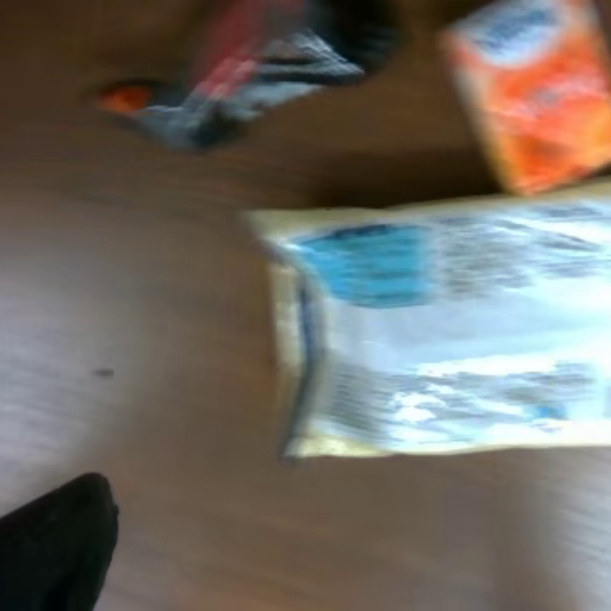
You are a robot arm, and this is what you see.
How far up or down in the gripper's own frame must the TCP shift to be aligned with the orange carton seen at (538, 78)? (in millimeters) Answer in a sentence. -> In the gripper's own frame, the vertical correction needed to align with the orange carton seen at (538, 78) is 62 mm up.
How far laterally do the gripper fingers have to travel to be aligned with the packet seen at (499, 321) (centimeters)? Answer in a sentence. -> The side offset from the fingertips to the packet seen at (499, 321) works out to 5.3 cm right.
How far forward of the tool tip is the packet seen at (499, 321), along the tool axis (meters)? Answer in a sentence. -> The forward distance from the fingertips along the approach axis to the packet seen at (499, 321) is 0.151 m.
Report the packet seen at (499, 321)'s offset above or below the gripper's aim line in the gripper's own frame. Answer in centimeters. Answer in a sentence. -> The TCP, moving up or down in the gripper's frame to center on the packet seen at (499, 321), needs to go 3.9 cm down.
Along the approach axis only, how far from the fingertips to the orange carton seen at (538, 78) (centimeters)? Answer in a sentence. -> In the pointing direction, the distance still to close between the jaws and the orange carton seen at (538, 78) is 16.8 cm.
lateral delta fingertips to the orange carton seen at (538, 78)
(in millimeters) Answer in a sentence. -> Laterally, the orange carton seen at (538, 78) lies away from the gripper tips by 63 mm right.
